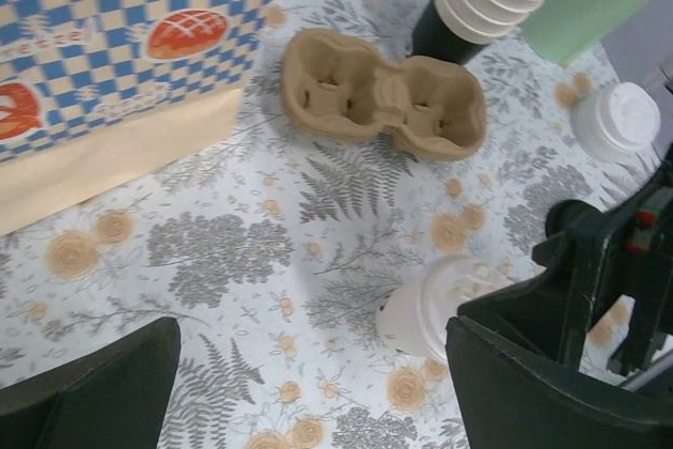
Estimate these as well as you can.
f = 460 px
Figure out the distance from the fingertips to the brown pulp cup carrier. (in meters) The gap is 0.354m.
